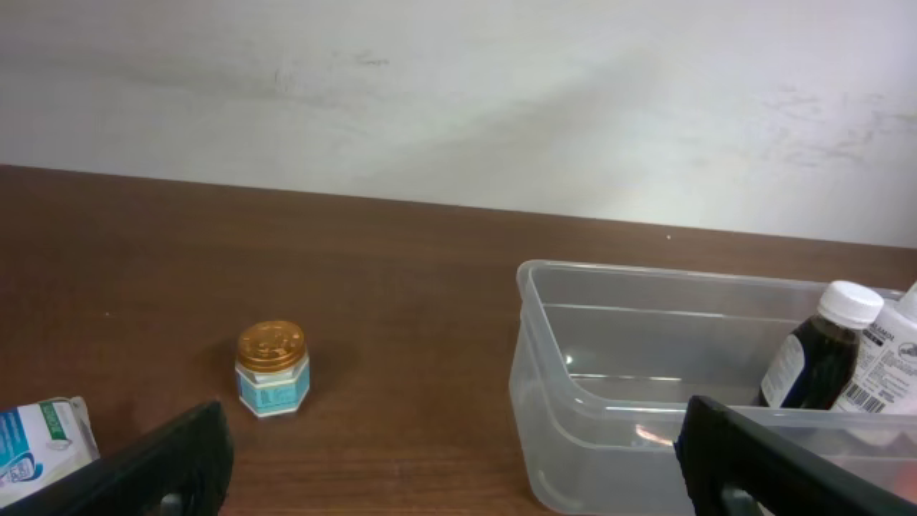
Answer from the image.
If this photo were turned upside down, would the jar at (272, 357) show up to the left or right of the white bottle at (880, 392)?
[A] right
[B] left
[A] right
If I want a cropped picture showing the white bottle at (880, 392) without the jar, should I cut from the right or left side?
[A] right
[B] left
[B] left
If the robot grabbed at the view's centre and missed the container at (641, 337), which way should the next attempt move, right or left?
[A] left
[B] right
[B] right
If the image is split into two equal columns numbered 0 and 1 from the left, which holds the container at (641, 337), column 0 or column 1?
[A] column 0
[B] column 1
[B] column 1
